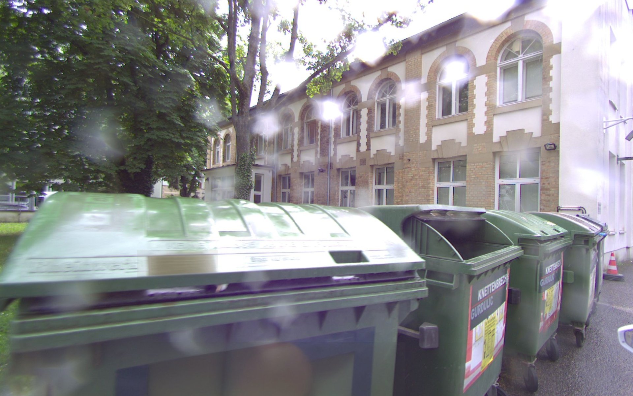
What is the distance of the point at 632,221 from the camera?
13.9 metres

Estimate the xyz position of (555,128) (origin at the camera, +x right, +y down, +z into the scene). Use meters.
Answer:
(6.45, -1.88, 8.85)

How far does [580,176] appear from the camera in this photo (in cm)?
838

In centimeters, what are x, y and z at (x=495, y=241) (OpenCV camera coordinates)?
(139, 31, 256)

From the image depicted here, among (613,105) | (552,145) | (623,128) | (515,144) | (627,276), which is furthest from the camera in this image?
(623,128)

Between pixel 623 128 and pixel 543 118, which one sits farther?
pixel 623 128

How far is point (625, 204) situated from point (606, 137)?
12.6 feet

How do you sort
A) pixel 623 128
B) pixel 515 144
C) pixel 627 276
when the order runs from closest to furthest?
pixel 627 276 → pixel 515 144 → pixel 623 128

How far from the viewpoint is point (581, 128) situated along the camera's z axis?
841cm

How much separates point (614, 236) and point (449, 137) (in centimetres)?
612

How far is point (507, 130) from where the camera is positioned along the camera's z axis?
32.0 ft

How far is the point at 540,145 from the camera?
925 centimetres

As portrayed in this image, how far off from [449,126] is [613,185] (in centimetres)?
618

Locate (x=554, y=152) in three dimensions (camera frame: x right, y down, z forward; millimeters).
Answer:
(6495, -1258, 8944)

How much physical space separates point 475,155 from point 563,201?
109 inches

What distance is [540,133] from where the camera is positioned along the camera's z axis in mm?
9220

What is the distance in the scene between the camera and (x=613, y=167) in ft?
34.3

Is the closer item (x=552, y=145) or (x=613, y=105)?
(x=552, y=145)

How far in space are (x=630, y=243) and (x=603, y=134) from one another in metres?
7.25

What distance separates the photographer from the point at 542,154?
29.9ft

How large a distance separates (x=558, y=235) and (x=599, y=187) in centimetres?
737

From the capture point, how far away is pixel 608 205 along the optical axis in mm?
10026

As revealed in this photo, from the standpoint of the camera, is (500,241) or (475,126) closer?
(500,241)
